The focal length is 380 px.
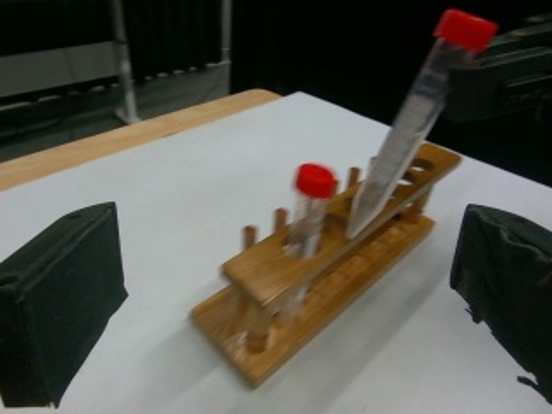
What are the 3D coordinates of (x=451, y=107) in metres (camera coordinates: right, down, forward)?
(0.077, -0.044, 0.171)

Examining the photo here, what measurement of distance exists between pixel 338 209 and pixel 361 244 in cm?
9.4

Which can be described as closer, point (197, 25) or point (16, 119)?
point (16, 119)

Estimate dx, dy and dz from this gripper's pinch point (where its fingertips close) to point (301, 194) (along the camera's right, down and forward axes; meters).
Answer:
(0.010, -0.014, 0.082)

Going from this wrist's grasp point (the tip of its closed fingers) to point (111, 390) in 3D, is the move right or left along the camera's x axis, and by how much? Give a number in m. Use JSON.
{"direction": "left", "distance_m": 0.103}

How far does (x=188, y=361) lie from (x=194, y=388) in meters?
0.019

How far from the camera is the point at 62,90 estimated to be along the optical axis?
1.983m

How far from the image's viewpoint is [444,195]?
0.438 meters

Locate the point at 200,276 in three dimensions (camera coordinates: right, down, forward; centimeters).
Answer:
(-6.2, 5.7, 30.3)

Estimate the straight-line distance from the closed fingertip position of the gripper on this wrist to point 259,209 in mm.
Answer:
270

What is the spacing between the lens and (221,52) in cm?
263.8

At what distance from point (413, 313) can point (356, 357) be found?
67 mm

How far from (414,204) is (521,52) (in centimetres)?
20.8

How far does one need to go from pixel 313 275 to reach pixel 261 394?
0.285 feet

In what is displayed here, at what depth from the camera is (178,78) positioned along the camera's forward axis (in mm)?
2410

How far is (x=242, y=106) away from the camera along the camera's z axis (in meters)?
0.634

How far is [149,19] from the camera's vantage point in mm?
2132

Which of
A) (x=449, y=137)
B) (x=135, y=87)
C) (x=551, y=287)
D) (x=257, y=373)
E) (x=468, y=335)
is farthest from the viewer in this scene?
(x=135, y=87)

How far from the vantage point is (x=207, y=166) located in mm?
440

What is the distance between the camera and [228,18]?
2.528 m

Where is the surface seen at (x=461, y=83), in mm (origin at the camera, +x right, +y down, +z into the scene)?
(77, -51, 161)

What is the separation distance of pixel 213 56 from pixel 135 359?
2655mm

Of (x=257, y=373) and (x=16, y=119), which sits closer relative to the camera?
(x=257, y=373)

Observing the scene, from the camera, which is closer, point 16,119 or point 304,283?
point 304,283

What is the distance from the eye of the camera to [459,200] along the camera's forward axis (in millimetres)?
432

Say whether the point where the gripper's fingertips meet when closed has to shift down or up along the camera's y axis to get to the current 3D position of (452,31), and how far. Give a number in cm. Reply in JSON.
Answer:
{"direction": "up", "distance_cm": 7.9}

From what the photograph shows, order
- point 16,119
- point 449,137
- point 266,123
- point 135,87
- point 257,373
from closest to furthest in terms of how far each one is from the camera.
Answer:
point 257,373, point 266,123, point 449,137, point 16,119, point 135,87
